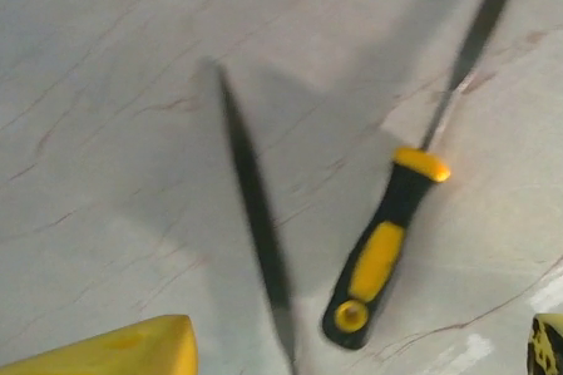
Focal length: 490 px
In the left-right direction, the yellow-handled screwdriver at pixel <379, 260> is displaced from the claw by 0.006 meters right.
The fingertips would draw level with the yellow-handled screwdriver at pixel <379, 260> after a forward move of 0.042 meters.
